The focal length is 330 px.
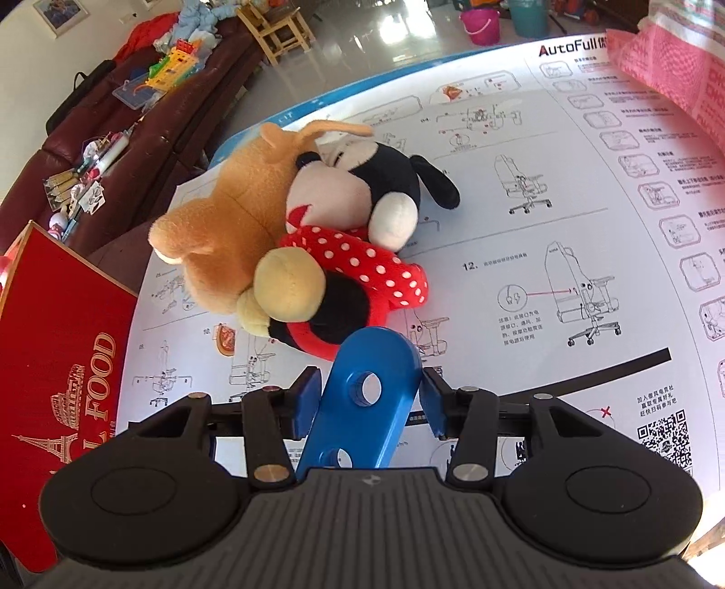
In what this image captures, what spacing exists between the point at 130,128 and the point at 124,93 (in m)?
0.480

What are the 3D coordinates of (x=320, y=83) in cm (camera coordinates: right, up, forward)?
(-29.6, 119.0, 163.0)

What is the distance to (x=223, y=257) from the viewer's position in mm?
233

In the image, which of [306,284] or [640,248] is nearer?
[306,284]

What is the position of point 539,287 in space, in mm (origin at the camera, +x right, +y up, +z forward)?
(119, 5, 224)

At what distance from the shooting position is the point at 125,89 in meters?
1.407

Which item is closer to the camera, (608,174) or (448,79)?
(608,174)

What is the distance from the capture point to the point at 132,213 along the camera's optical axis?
105.0 cm

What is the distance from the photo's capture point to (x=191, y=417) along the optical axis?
0.070m

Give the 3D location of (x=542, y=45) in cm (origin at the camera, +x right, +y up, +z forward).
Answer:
(22.3, 32.9, 31.6)

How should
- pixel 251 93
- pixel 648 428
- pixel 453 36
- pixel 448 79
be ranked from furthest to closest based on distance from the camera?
1. pixel 251 93
2. pixel 453 36
3. pixel 448 79
4. pixel 648 428

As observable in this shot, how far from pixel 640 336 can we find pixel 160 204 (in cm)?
155.1

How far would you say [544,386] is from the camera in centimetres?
19.4

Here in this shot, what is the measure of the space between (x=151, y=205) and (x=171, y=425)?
1448mm

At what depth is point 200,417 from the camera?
0.071m

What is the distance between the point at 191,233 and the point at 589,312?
28.6 centimetres

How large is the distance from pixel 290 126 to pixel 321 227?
1.068 ft

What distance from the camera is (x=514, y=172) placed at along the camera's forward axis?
276mm

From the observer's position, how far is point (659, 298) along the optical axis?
0.183 meters

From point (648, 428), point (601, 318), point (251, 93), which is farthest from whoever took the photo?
point (251, 93)

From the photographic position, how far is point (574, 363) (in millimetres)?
192

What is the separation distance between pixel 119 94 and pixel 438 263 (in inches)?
91.46

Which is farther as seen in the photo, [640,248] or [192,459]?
[640,248]
